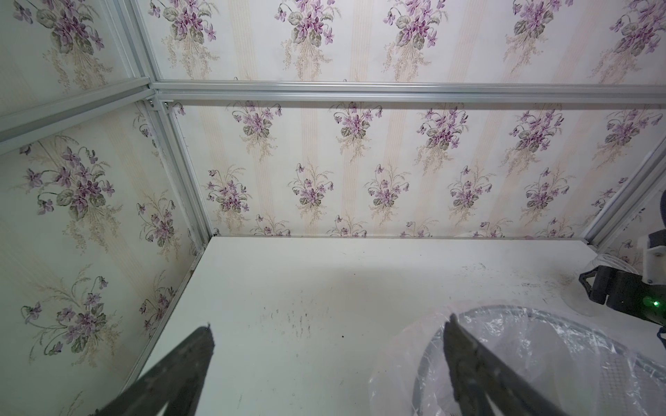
> The surface at (521, 152) is less than 40 centimeters from camera, true?
no
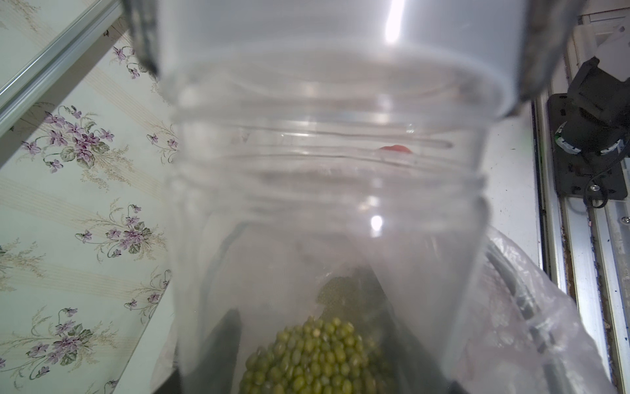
> The surface at (85, 232) is less than 34 centimeters from camera, true?
no
